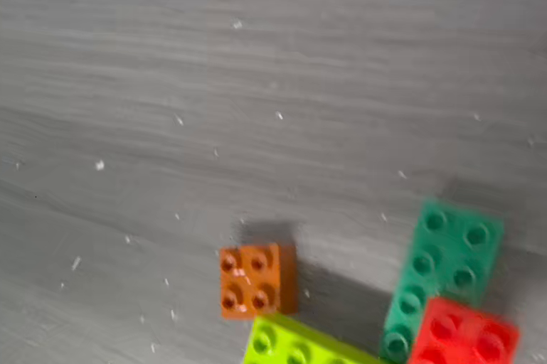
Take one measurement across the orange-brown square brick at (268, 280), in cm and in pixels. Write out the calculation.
True span ≈ 3.6 cm
Edges: (220, 283), (295, 279)
Span in the image = √((295 − 220)² + (283 − 279)²) = 75 px
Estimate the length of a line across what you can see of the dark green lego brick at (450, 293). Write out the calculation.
True span ≈ 3.1 cm
Edges: (400, 278), (479, 302)
Span in the image = √((479 − 400)² + (302 − 278)²) = 83 px
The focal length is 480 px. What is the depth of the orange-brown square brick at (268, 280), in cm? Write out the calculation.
Distance from the camera = focal length × true span / span in the image = 480 × 3.6 / 75 = 23.0 cm
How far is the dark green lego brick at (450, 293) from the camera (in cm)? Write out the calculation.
Distance from the camera = focal length × true span / span in the image = 480 × 3.1 / 83 = 17.9 cm
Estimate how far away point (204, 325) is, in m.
0.256
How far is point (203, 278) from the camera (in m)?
0.257
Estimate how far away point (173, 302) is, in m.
0.265
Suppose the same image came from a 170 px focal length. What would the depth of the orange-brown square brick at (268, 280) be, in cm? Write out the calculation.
Distance from the camera = focal length × true span / span in the image = 170 × 3.6 / 75 = 8.2 cm
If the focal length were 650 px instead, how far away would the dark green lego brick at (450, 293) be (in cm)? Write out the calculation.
Distance from the camera = focal length × true span / span in the image = 650 × 3.1 / 83 = 24.3 cm
